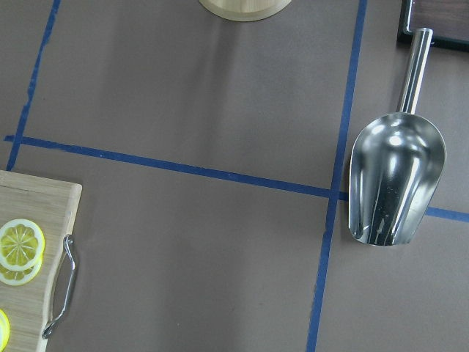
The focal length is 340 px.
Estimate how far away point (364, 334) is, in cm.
38.0
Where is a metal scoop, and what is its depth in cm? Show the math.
Location: (399, 150)
Edge pixels: (367, 125), (445, 153)
Size in the image = sqrt((445 - 367)^2 + (153 - 125)^2) = 83 px
True size: about 8.6 cm
Distance = focal length * true size / size in the image = 340 * 8.6 / 83 = 35.2 cm
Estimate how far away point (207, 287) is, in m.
0.396
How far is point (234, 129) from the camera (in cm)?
42.0
